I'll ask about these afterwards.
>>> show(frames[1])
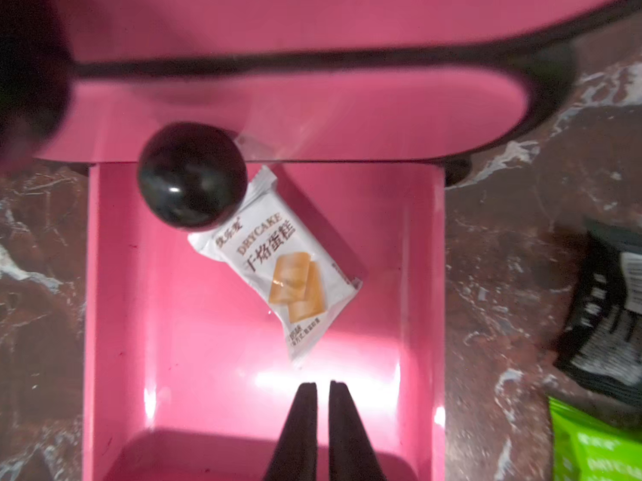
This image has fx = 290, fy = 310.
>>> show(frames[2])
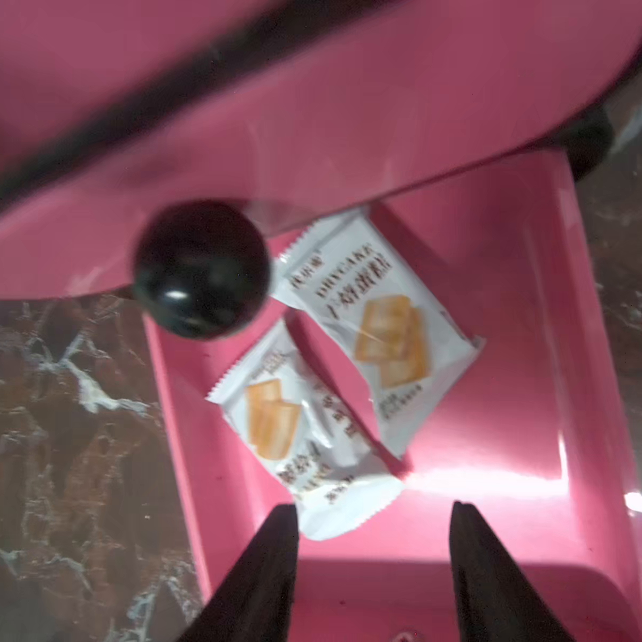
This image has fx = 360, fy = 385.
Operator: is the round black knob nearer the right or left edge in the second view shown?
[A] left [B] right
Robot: A
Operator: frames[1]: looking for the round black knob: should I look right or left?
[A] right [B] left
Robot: B
